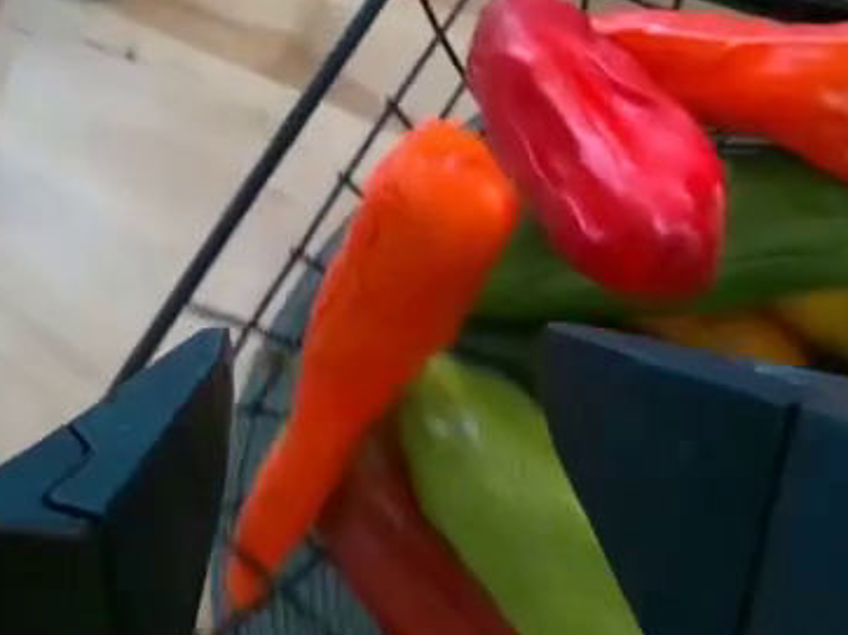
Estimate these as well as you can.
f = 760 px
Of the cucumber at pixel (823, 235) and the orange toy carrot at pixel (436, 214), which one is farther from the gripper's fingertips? the cucumber
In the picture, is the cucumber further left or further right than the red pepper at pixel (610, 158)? right
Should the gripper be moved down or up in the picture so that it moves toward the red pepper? up
